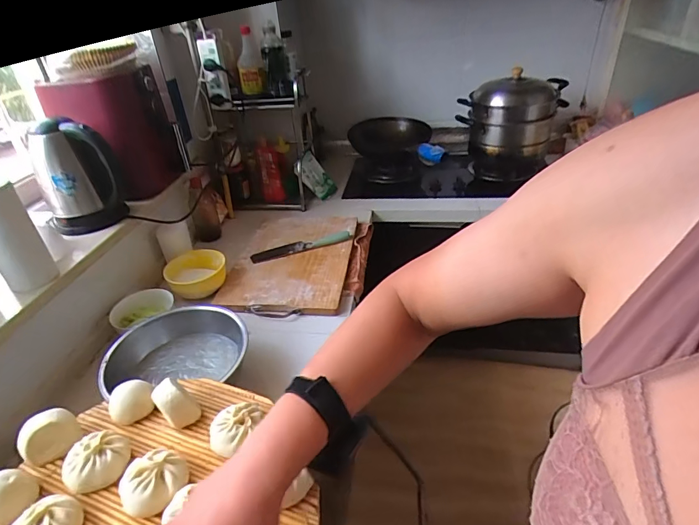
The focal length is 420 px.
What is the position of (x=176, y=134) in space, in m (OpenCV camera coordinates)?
(-0.488, -0.358, 1.152)

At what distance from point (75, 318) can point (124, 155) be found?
1.630 feet

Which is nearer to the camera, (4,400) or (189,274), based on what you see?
(4,400)

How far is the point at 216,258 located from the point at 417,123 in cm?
98.8

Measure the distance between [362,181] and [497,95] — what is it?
50.0 cm

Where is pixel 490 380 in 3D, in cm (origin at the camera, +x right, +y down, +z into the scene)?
(49.7, 42.0, 152.5)

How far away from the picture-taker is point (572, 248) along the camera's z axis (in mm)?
238

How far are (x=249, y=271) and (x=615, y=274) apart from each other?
37.03 inches

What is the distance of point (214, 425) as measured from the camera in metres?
0.53

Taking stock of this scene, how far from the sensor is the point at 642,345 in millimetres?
194

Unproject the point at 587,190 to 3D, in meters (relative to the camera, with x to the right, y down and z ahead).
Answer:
(0.123, -0.038, 0.226)

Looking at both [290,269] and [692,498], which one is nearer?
[692,498]

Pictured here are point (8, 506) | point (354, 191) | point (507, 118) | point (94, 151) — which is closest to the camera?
point (8, 506)

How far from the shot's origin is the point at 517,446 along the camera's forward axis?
148.5 centimetres

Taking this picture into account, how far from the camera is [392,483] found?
1239mm

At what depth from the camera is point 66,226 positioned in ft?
3.04

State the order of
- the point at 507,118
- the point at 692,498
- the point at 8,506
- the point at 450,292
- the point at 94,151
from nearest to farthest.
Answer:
the point at 692,498
the point at 450,292
the point at 8,506
the point at 94,151
the point at 507,118

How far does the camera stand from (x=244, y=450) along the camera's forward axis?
1.142 ft

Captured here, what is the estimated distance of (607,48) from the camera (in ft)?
4.98

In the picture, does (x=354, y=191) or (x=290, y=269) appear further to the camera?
(x=354, y=191)

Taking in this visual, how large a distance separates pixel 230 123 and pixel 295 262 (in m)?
0.57

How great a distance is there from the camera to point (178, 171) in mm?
1271

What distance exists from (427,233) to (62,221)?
3.466 feet
